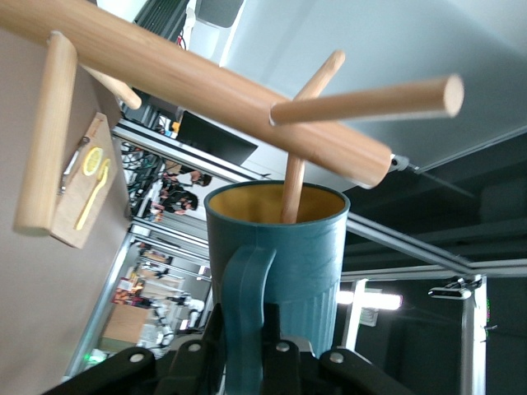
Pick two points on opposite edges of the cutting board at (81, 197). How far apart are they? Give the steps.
Real size ≈ 24.7 cm
Opposite edges: (62, 241), (110, 133)
Size in pixels = √((110 - 62)² + (241 - 133)²) = 118 px
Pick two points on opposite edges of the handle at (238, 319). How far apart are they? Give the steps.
Real size ≈ 1.6 cm
Opposite edges: (224, 318), (263, 322)
Size in pixels = √((263 - 224)² + (322 - 318)²) = 39 px
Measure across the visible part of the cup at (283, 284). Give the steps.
Real size ≈ 6.7 cm
Opposite edges: (212, 291), (339, 279)
Size in pixels = √((339 - 212)² + (291 - 279)²) = 128 px
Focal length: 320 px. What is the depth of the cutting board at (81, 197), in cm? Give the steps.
Distance from the camera = focal length · real size / size in pixels = 320 · 24.7 / 118 = 67.0 cm
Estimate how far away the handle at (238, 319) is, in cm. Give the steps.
Distance from the camera = focal length · real size / size in pixels = 320 · 1.6 / 39 = 13.1 cm
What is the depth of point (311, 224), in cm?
14.0
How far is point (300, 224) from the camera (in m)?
0.14
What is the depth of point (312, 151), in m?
0.15
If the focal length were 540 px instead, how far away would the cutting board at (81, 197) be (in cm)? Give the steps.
Distance from the camera = focal length · real size / size in pixels = 540 · 24.7 / 118 = 113.0 cm
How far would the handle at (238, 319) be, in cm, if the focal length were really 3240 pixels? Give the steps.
Distance from the camera = focal length · real size / size in pixels = 3240 · 1.6 / 39 = 132.9 cm
